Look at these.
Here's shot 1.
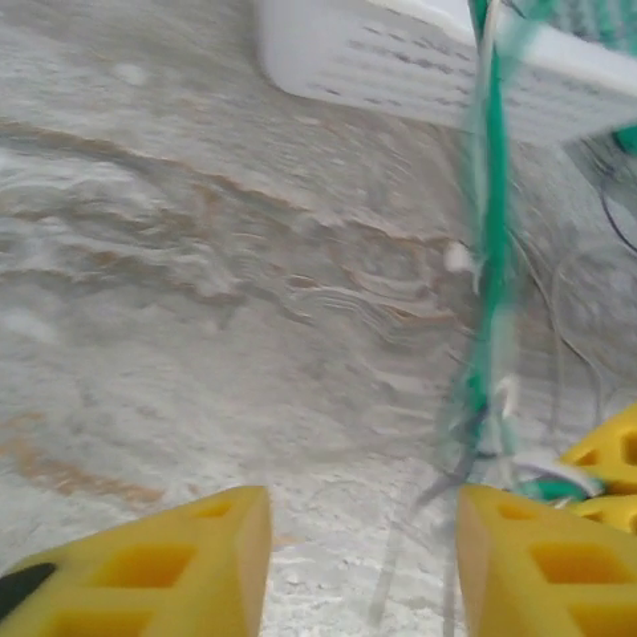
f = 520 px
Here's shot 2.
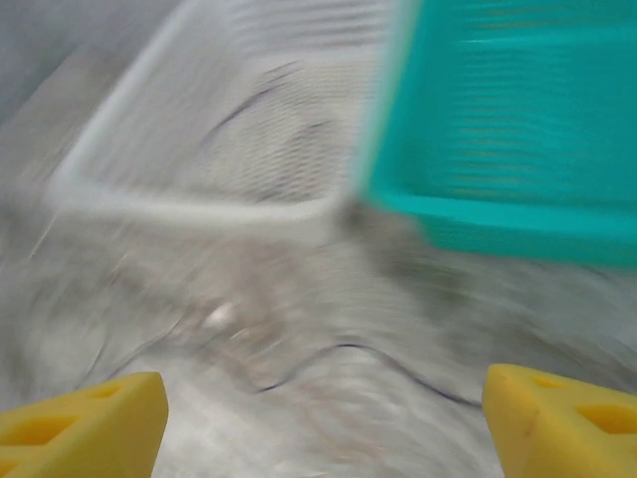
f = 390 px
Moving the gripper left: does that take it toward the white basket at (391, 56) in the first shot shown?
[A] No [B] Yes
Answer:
A
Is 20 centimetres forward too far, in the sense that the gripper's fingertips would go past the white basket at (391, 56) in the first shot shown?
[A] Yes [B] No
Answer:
A
